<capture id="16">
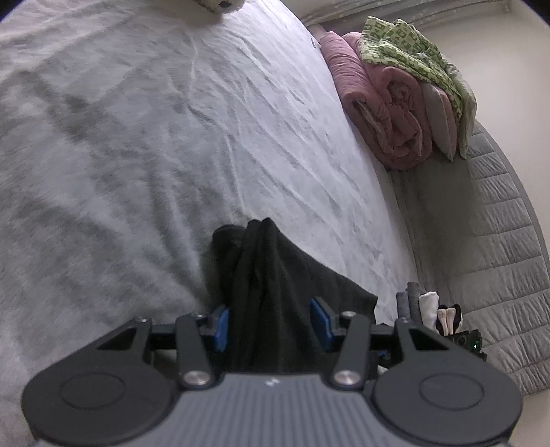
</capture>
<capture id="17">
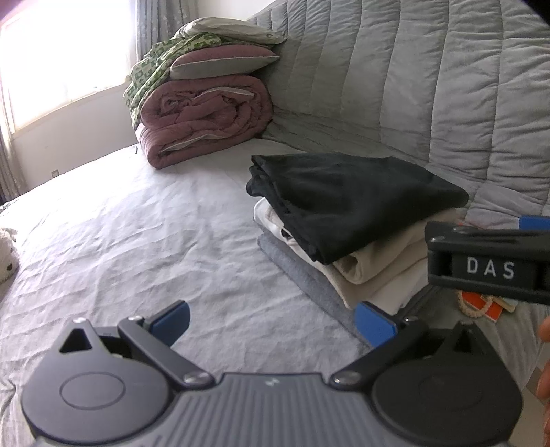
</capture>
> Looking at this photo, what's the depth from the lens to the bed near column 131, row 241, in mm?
around 471mm
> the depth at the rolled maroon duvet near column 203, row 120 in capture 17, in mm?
around 852mm
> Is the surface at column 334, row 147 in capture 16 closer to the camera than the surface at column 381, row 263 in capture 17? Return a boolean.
false
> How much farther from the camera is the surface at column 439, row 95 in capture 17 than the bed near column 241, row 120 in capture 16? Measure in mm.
155mm
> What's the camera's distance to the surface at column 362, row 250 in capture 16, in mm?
around 413mm
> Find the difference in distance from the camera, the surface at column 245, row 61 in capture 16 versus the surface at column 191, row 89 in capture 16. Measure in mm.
around 97mm
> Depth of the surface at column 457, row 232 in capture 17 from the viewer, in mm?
around 85mm
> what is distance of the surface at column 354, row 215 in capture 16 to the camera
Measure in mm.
around 428mm
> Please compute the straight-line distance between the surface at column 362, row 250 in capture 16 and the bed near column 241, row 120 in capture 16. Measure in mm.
around 293mm
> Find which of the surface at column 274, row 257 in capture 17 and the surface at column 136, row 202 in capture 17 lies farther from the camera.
the surface at column 136, row 202 in capture 17
